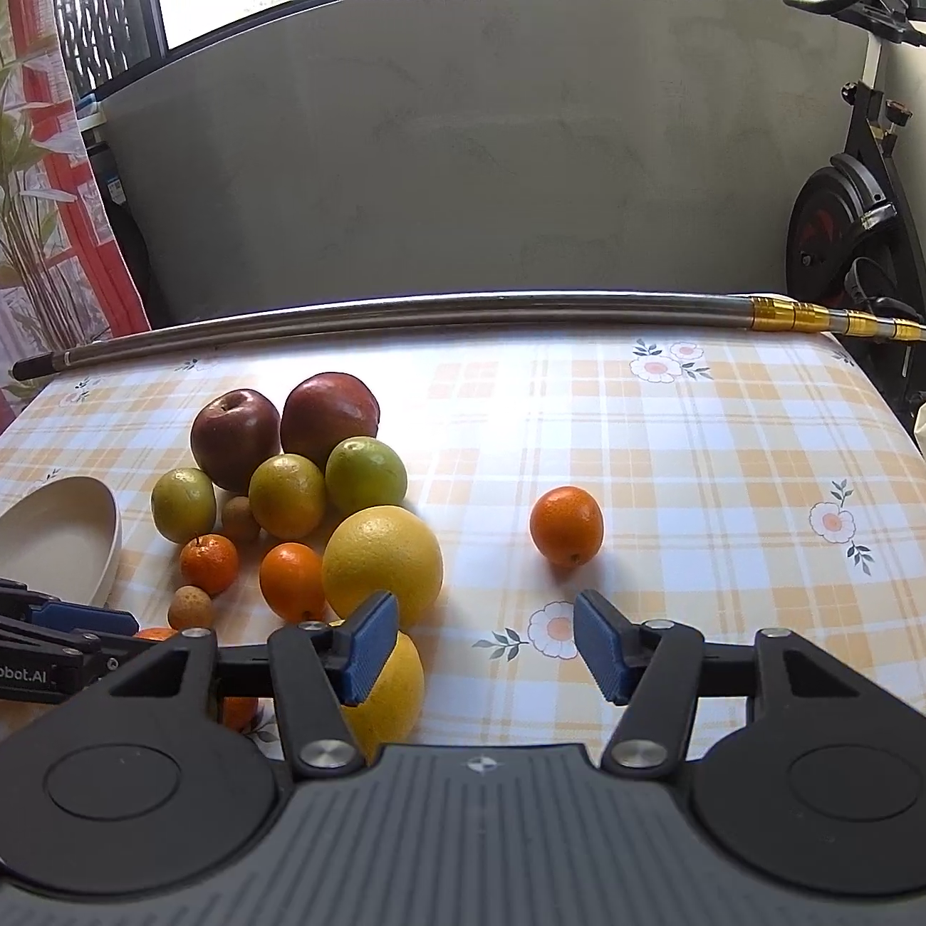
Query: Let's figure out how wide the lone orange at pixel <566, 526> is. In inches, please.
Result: 1.4
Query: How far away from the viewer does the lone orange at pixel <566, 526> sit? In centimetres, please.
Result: 24.5
